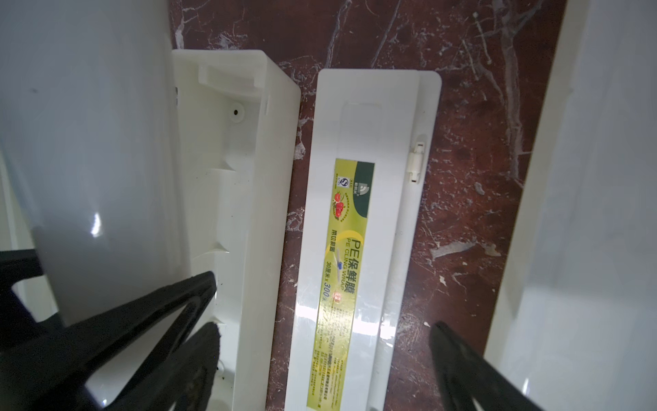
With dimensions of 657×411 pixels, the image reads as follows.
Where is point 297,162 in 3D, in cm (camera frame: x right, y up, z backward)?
(-2.5, 3.6, -22.8)

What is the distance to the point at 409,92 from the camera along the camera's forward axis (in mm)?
160

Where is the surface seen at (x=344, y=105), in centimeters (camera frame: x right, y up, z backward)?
(1.6, 6.8, -17.4)

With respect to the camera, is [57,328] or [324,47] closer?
[57,328]

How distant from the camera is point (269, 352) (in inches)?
9.94

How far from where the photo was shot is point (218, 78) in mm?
201

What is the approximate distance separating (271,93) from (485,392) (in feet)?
0.597

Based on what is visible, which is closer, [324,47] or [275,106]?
[275,106]

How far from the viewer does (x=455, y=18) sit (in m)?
0.174

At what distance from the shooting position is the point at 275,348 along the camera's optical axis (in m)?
0.258

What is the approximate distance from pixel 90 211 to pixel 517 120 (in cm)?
25.5

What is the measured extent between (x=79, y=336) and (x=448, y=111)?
23.9cm

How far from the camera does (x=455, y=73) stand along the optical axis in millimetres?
178

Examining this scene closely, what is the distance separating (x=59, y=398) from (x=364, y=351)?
0.575 ft

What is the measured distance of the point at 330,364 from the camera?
0.662 ft

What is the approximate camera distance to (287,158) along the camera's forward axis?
213 millimetres

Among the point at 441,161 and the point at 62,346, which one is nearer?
the point at 62,346
